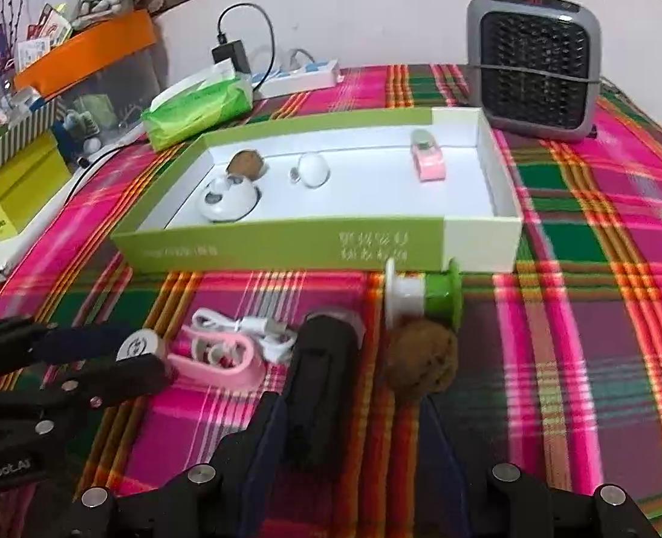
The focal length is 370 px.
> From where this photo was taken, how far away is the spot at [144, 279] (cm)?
23.3
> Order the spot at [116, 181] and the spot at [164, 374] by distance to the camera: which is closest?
spot at [164, 374]
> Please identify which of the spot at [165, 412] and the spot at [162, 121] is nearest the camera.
spot at [165, 412]
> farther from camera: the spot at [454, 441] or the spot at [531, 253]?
spot at [531, 253]
